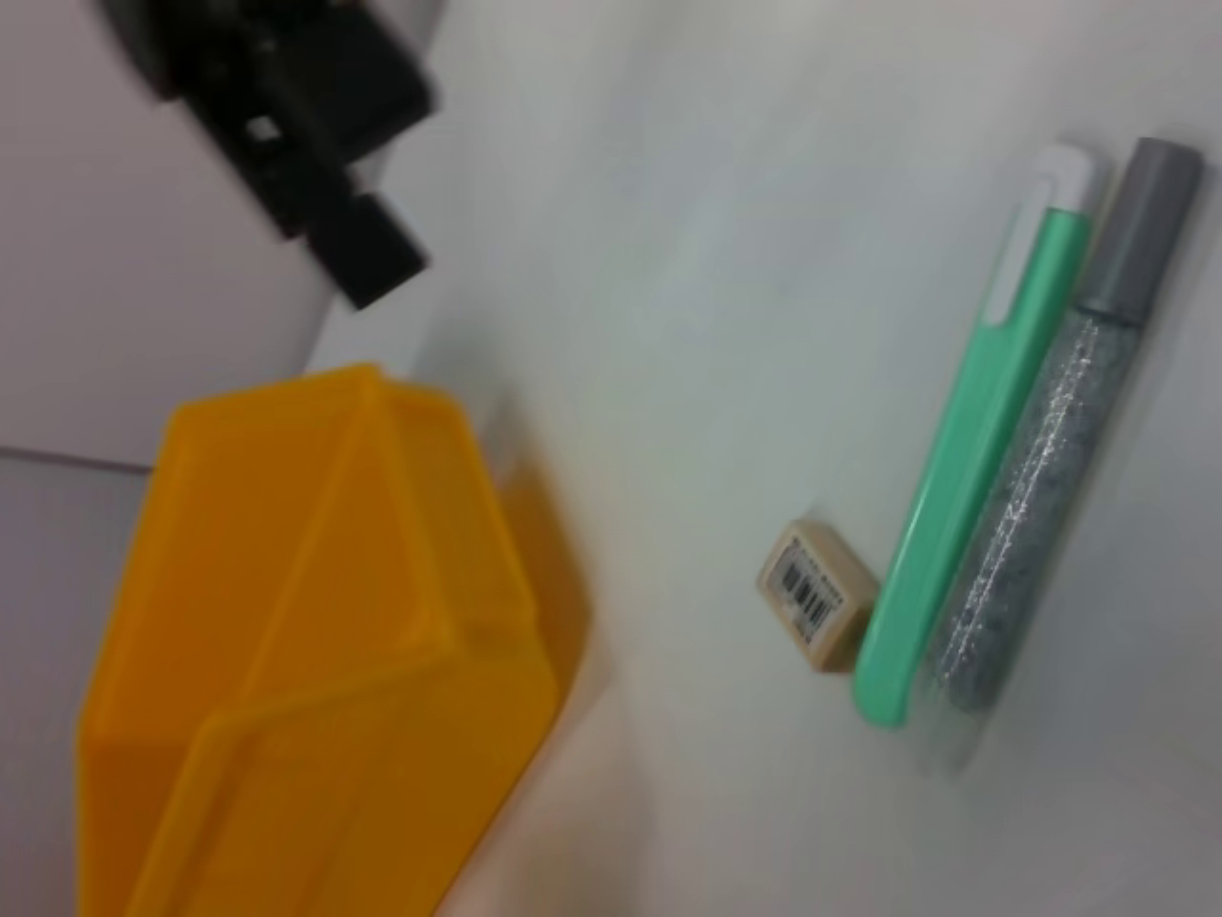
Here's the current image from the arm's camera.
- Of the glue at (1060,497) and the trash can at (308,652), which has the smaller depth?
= glue
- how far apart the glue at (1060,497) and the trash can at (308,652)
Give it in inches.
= 13.5
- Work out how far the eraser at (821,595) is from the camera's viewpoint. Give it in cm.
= 27.0
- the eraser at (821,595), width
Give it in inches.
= 1.3
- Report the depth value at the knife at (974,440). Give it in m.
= 0.237
